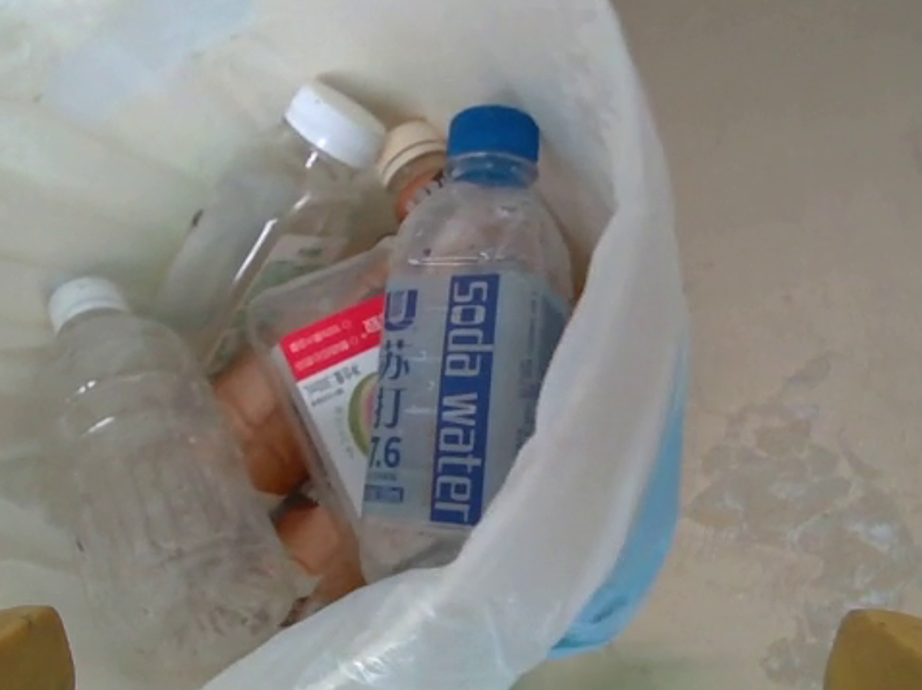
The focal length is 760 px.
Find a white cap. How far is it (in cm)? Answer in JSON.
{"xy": [323, 115], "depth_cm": 29.8}
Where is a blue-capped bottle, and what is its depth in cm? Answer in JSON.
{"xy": [478, 287], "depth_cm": 23.1}
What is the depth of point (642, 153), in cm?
15.8
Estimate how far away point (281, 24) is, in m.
0.29
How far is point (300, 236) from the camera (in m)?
0.32
